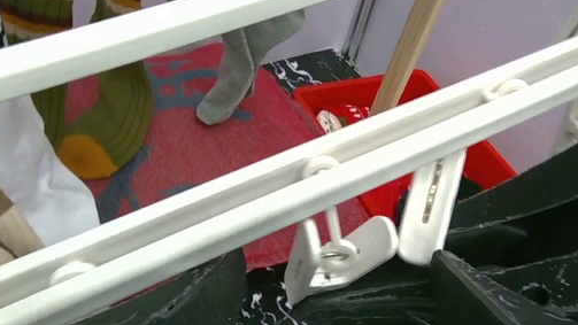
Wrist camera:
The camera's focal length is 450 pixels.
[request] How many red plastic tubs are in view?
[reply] One
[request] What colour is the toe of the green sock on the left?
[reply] Orange-yellow
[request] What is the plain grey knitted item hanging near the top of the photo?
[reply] A sock
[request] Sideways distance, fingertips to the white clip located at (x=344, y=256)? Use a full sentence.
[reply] The lateral offset of the white clip located at (x=344, y=256) from the gripper fingertips is 0.3 centimeters to the right.
